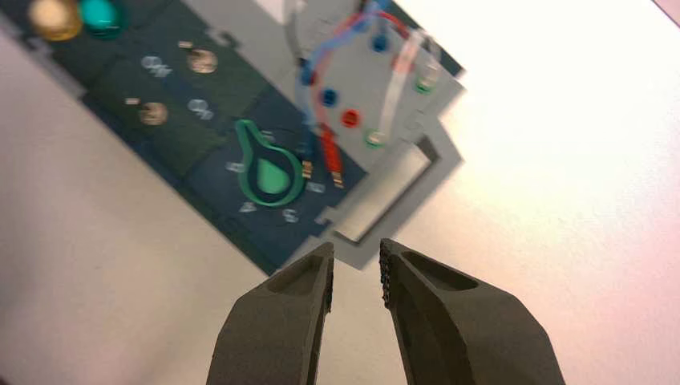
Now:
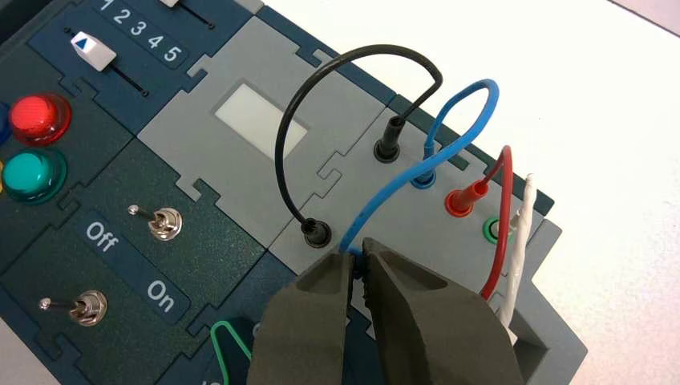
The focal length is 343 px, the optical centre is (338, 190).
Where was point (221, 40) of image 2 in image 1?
out of view
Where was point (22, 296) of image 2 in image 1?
[107, 101]
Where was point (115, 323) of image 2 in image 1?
[170, 124]
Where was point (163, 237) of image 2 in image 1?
[199, 70]
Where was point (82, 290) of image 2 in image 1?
[146, 101]
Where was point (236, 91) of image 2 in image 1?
out of view
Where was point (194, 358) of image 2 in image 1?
[223, 148]
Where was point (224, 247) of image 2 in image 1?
[243, 80]
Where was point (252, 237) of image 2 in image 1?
[262, 76]
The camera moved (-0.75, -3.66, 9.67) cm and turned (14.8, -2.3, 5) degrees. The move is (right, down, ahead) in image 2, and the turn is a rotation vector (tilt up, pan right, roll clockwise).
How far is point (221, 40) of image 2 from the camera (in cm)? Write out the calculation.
Same point in image 1: out of view, so can't triangulate
Depth ≈ 20.0 cm
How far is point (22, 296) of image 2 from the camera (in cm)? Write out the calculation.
Same point in image 1: (107, 101)
Lens distortion: small
With the camera's turn undone = (107, 101) rotated by (-14.8, 2.3, -5) degrees = (129, 211)
Disparity in x = 129 - 22 = 107 px
Pixels from centre = 129 - 338 = -209 px
Depth = (focal length × move right - pixels from centre × move ahead) / disparity = (343 × (-0.75) - (-209) × 9.67) / 107 = (-257.25 - (-2021.03)) / 107 = 1763.78 / 107 = 16.5 cm
